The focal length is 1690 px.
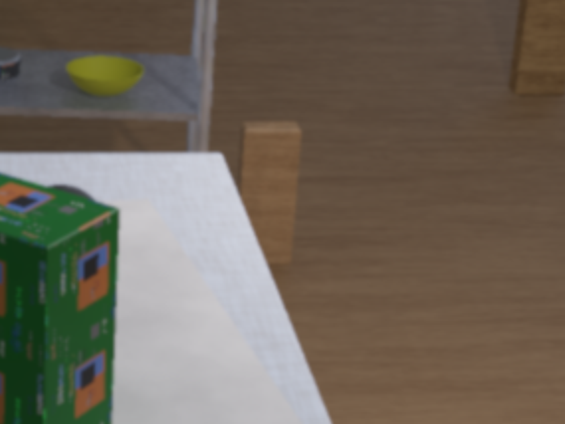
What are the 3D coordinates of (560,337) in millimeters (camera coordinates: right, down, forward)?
(413, 188, 2557)

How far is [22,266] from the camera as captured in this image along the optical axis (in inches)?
33.70

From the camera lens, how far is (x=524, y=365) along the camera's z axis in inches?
97.09

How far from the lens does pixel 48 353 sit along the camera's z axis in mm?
870

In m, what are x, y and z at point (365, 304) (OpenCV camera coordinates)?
(0.127, 0.141, 2.612)

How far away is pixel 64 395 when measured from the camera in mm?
895

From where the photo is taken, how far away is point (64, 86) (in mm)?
2638

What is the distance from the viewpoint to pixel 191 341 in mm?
1108

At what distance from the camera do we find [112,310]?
0.917 metres

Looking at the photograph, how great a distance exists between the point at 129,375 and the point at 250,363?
0.263 ft

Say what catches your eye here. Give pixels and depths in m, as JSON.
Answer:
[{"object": "box", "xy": [6, 335], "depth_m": 0.877}]

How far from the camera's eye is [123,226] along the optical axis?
1269 millimetres
